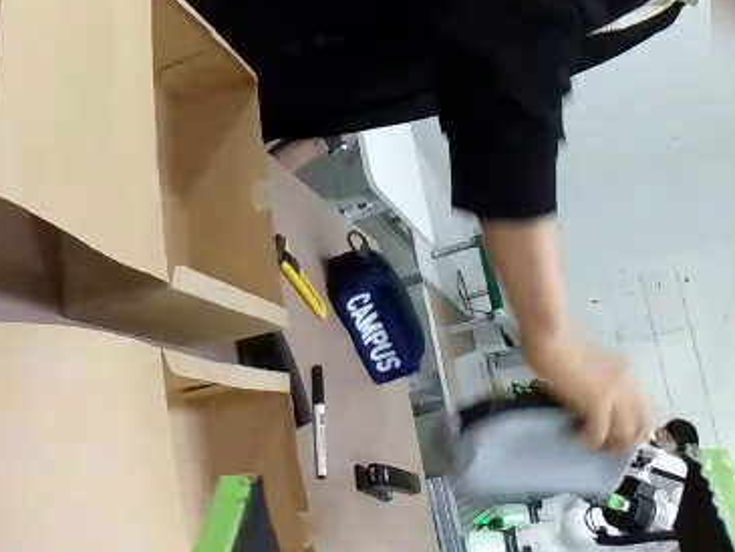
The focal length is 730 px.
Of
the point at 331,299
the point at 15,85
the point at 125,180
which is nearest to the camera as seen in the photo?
the point at 15,85

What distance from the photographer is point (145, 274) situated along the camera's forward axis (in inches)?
17.05

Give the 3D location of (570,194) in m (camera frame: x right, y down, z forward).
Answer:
(0.976, -0.398, 3.419)

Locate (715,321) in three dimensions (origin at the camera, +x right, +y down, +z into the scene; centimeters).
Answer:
(157.3, 20.2, 304.9)

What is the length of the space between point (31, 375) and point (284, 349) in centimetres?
40.9

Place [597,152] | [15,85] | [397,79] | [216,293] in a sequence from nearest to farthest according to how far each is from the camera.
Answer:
1. [15,85]
2. [216,293]
3. [397,79]
4. [597,152]

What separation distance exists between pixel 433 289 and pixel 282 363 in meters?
1.435

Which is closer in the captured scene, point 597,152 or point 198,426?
point 198,426

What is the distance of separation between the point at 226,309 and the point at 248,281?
103 millimetres

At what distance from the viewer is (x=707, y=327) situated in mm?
3054

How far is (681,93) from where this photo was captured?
2929mm

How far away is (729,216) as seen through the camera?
3147 millimetres

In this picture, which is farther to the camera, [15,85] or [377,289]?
[377,289]

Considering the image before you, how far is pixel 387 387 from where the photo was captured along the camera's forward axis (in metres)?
1.122

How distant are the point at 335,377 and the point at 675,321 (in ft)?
8.582

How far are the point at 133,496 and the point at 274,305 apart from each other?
251 mm

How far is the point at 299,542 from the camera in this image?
55.2 centimetres

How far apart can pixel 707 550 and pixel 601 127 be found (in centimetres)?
330.7

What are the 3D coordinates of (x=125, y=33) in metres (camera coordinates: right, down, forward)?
(-0.152, -0.149, 0.421)

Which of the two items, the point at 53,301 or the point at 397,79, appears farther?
the point at 397,79

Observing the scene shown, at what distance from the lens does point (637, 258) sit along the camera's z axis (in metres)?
3.231

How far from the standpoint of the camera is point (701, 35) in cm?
258.9

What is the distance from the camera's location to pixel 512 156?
56.2cm
